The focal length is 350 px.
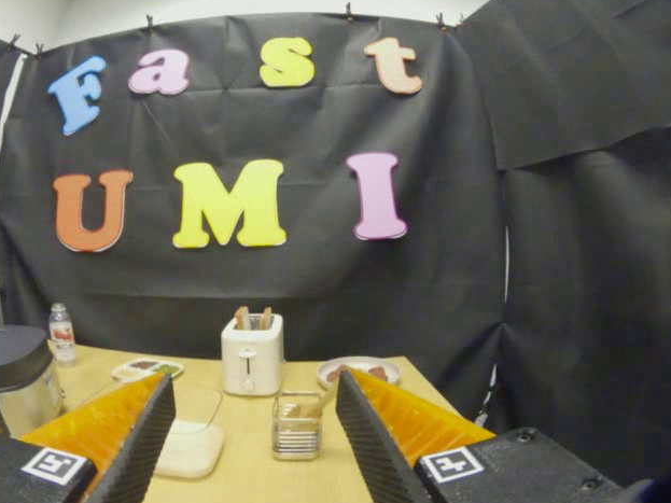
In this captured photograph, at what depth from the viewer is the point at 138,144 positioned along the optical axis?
3.155 feet

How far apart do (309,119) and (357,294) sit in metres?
0.666

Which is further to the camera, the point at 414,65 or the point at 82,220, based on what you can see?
the point at 414,65

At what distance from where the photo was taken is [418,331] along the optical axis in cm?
107.0

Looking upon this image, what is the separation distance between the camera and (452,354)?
108.5 cm

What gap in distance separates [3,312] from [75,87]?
1.053m

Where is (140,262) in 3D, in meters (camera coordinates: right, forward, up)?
(-0.611, 0.967, -0.043)

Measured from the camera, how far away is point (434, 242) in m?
1.083

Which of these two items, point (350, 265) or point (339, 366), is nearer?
point (339, 366)

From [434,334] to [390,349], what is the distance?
6.16 inches

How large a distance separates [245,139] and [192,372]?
0.828 metres

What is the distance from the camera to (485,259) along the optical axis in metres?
1.093

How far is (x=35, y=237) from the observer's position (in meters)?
0.869

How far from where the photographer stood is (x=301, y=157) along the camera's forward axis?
1072 millimetres

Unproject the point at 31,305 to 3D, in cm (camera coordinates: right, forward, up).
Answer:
(-106.4, 86.8, -24.1)

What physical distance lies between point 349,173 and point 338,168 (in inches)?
1.56

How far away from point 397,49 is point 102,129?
117.4 cm

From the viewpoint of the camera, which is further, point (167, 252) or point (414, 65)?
point (414, 65)

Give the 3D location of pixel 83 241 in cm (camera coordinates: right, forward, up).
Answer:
(-82.5, 92.2, 3.1)

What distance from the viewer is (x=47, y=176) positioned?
2.946ft

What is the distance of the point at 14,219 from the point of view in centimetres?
82.5
